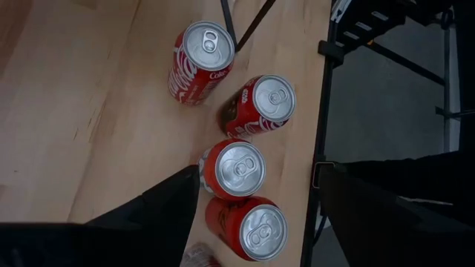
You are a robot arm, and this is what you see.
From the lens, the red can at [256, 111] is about 25.6 cm away.
